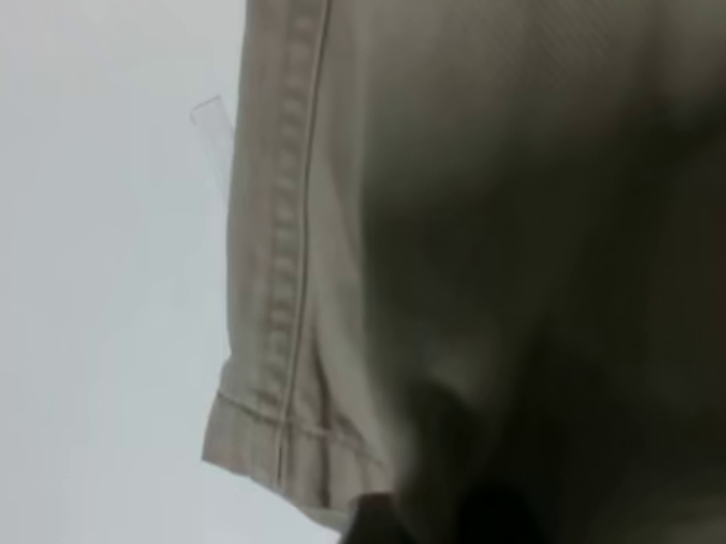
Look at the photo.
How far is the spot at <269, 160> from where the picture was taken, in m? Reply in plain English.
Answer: The spot at <269, 160> has a depth from the camera of 0.262 metres.
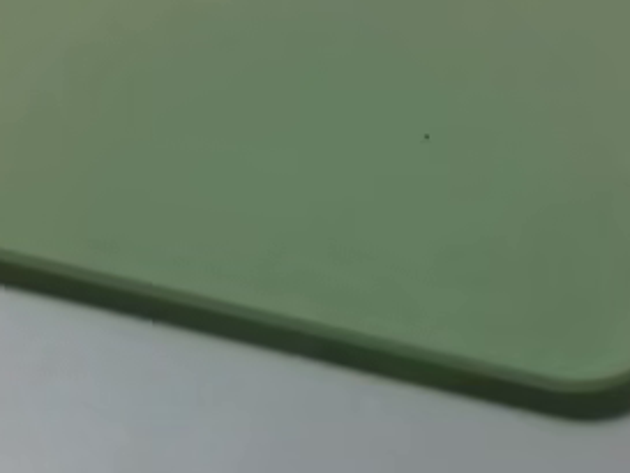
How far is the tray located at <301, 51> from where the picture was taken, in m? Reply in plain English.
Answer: The tray located at <301, 51> has a depth from the camera of 0.485 metres.
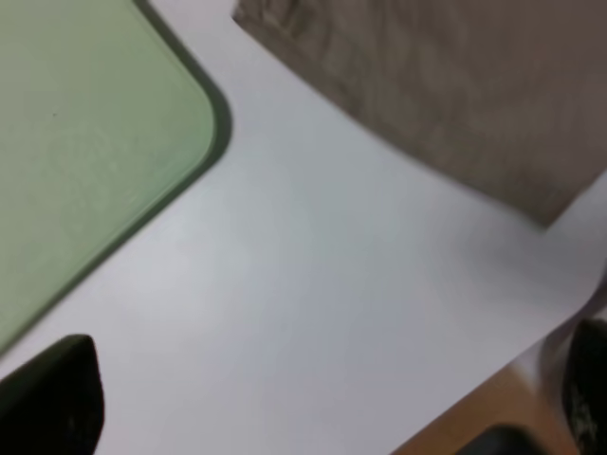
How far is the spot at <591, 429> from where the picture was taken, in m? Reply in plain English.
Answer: The spot at <591, 429> has a depth from the camera of 0.098 metres.
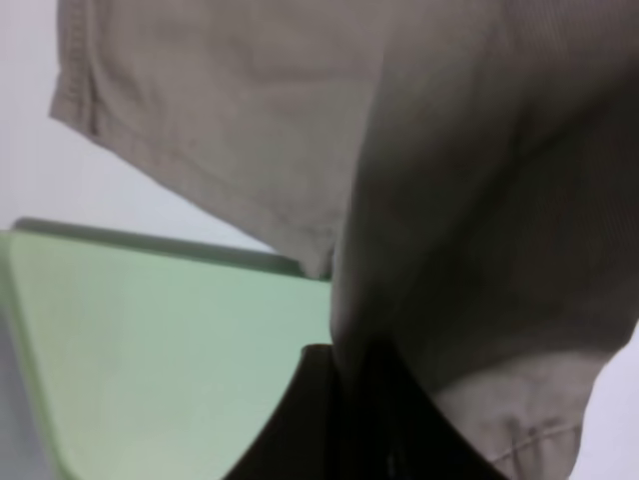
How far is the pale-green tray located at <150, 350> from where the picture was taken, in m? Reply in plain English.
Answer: The pale-green tray located at <150, 350> has a depth from the camera of 0.481 metres.
